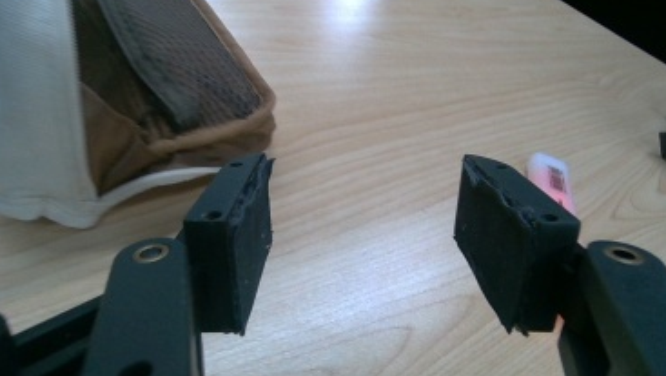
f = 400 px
<question>So how far is the spot at pixel 202,247 from the spot at pixel 607,233 in centimetres?</question>
<answer>26.3</answer>
<question>Say the depth of the spot at pixel 579,17. Answer in centimetres.</question>
<answer>55.4</answer>
<question>Camera distance of the spot at pixel 654,202 in centimetres?</question>
<answer>28.2</answer>
<question>How far from the camera would you say the spot at pixel 202,247 is in centimetres?</question>
<answer>7.7</answer>
<question>Need the farther of the spot at pixel 654,158 and the spot at pixel 545,351 from the camera.</question>
<answer>spot at pixel 654,158</answer>
<question>Estimate how far the spot at pixel 545,351 lies from the spot at pixel 607,129 in the physical scene. Answer in centimetres.</question>
<answer>25.2</answer>
<question>How far away does the spot at pixel 607,129 sit from the point where this was shot in centimetres?</question>
<answer>34.2</answer>
